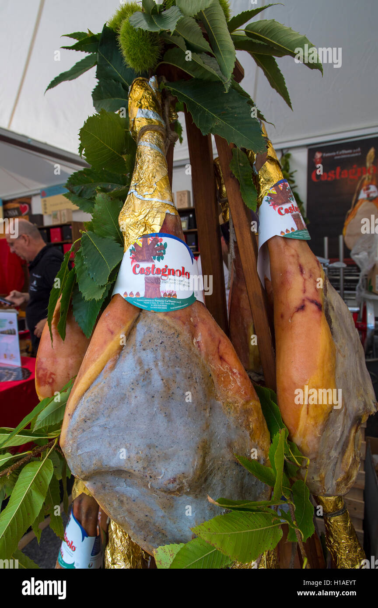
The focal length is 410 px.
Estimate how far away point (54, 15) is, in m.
1.686
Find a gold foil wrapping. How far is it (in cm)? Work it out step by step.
Pixel: (146, 165)
Edges: (145, 233), (150, 79)
Apparent size = √((150 - 145)² + (233 - 79)²) = 154 px
Physical size ≈ 22.5 cm
Depth = focal length · physical size / apparent size = 410 · 22.5 / 154 = 59.9 cm
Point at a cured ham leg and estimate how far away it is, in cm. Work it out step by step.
Pixel: (159, 388)
Edges: (141, 78), (170, 542)
Apparent size = √((170 - 141)² + (542 - 78)²) = 465 px
Physical size ≈ 59.9 cm
Depth = focal length · physical size / apparent size = 410 · 59.9 / 465 = 52.8 cm
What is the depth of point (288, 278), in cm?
63.2
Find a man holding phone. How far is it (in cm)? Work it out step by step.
Pixel: (37, 275)
Edges: (29, 222), (36, 353)
Apparent size = √((36 - 29)² + (353 - 222)²) = 131 px
Physical size ≈ 69.6 cm
Depth = focal length · physical size / apparent size = 410 · 69.6 / 131 = 217.8 cm
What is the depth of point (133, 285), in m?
0.552
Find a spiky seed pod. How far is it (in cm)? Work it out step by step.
Pixel: (139, 47)
Edges: (121, 24), (154, 65)
Apparent size = √((154 - 121)² + (65 - 24)²) = 53 px
Physical size ≈ 7.7 cm
Depth = focal length · physical size / apparent size = 410 · 7.7 / 53 = 59.6 cm
